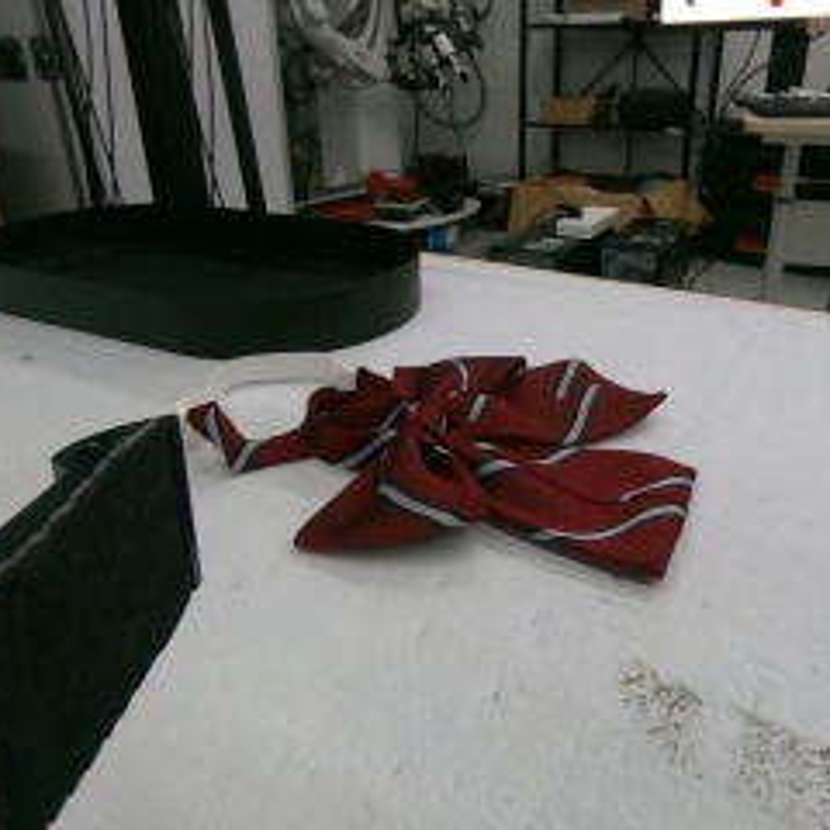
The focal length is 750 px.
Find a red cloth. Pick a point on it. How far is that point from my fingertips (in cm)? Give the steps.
Where the fingertips would meet: at (525, 457), depth ~ 11.2 cm
Red cloth: at (458, 434), depth ~ 25.9 cm
Forward = object depth - fingertip depth = 25.9 - 11.2 = 14.7 cm
Right of the fingertips ~ -1.2 cm
Down from the fingertips ~ 0.0 cm
Total distance = sqrt(forward**2 + right**2 + down**2) = sqrt(14.7**2 + (-1.2)**2 + 0.0**2) = 14.7 cm
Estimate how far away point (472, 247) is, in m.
3.163
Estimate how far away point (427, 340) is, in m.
0.369
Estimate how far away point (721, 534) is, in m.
0.222
